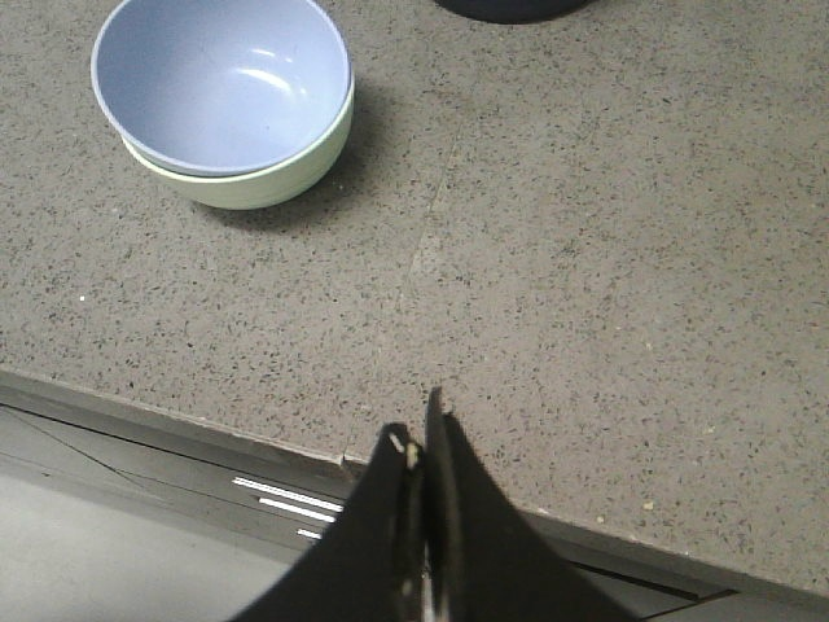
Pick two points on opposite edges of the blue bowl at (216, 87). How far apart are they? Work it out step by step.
True size ~ 12.6 cm
Edges: (93, 88), (349, 88)
Size in pixels = 349 - 93 = 256 px
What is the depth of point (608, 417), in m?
0.298
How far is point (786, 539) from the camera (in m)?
0.266
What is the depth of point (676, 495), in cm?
27.8
